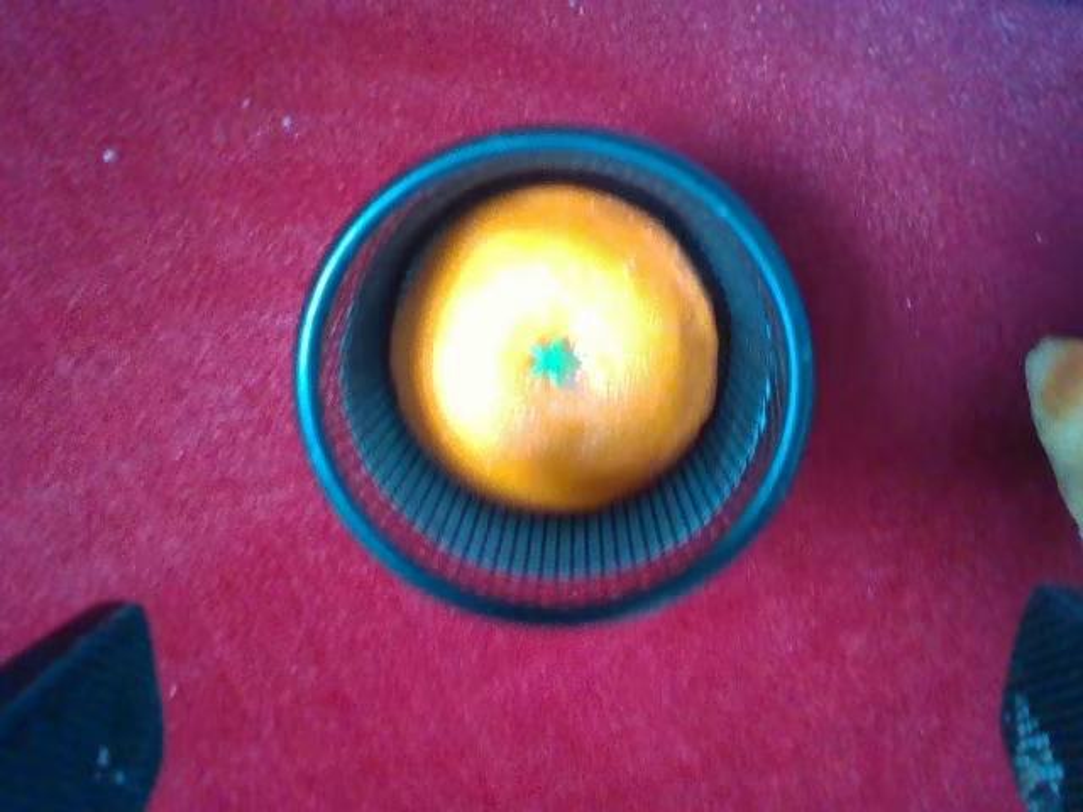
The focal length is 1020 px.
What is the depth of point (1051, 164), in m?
0.259
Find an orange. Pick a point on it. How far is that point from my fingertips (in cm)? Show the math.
Where the fingertips would meet: at (578, 662), depth: about 12.4 cm
Orange: at (554, 337), depth: about 20.8 cm
Ahead = object depth - fingertip depth = 20.8 - 12.4 = 8.4 cm
Right of the fingertips: about -0.3 cm
Down from the fingertips: about -4.5 cm
Distance = sqrt(ahead^2 + right^2 + down^2) = sqrt(8.4^2 + (-0.3)^2 + (-4.5)^2) = 9.5 cm
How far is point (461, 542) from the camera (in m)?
0.204
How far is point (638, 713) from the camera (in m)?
0.296
